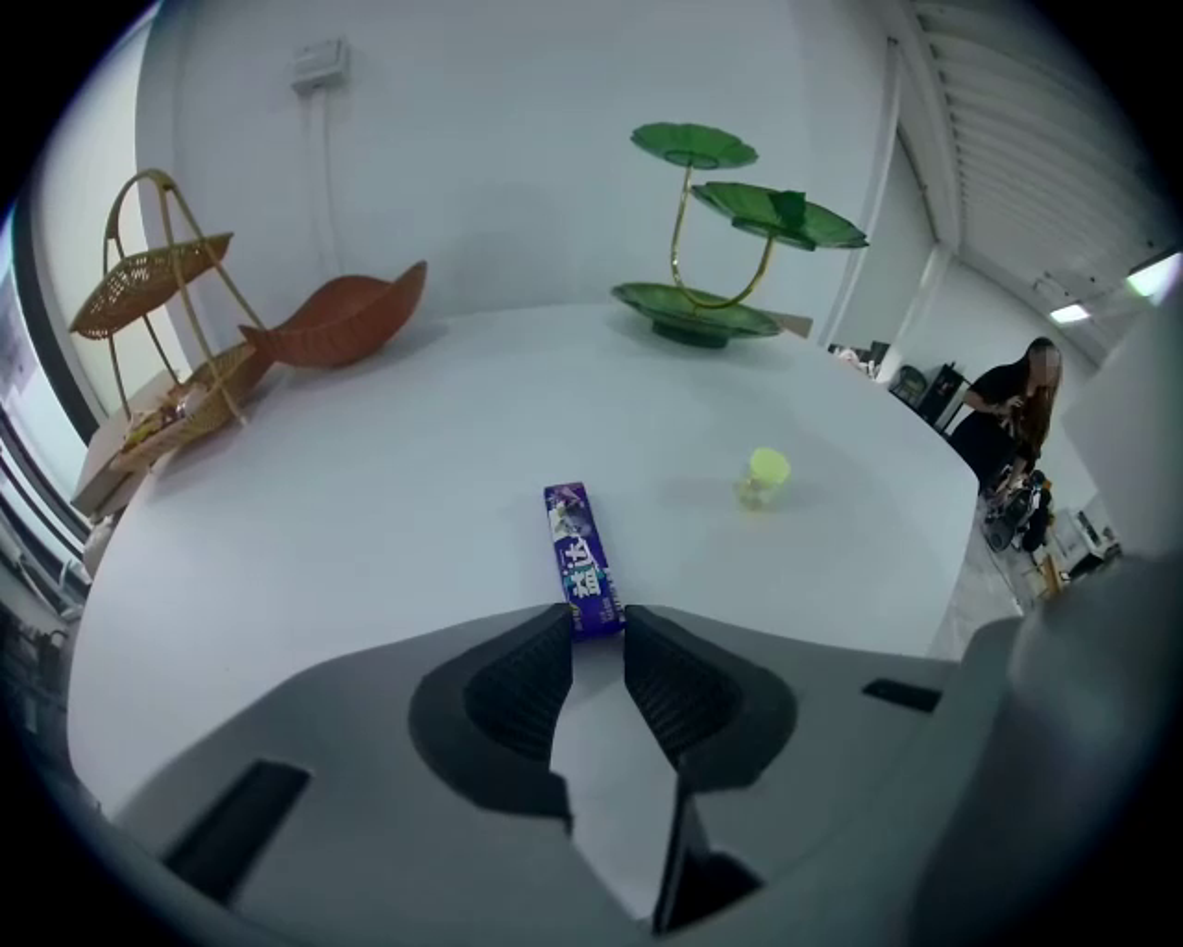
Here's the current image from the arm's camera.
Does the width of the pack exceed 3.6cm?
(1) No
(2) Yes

1

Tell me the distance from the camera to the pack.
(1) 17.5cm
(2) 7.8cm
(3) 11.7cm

3

